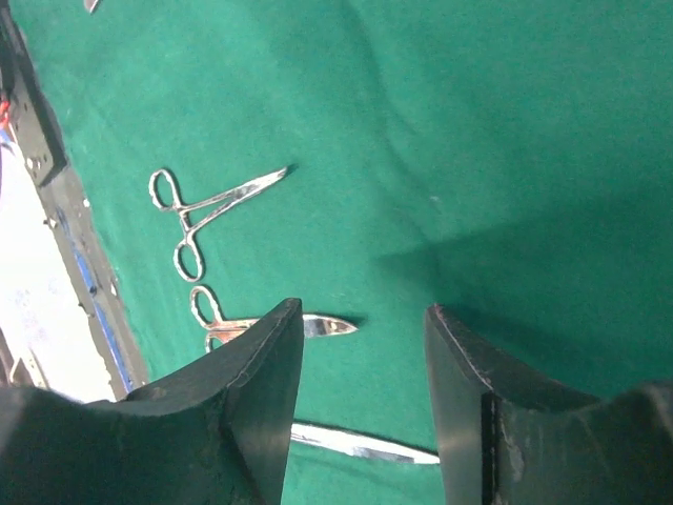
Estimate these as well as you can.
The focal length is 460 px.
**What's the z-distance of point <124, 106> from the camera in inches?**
11

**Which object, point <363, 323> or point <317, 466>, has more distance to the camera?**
point <317, 466>

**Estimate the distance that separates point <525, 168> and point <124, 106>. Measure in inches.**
9

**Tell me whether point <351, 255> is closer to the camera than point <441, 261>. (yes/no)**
No

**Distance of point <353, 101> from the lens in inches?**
6

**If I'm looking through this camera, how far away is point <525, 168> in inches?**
5

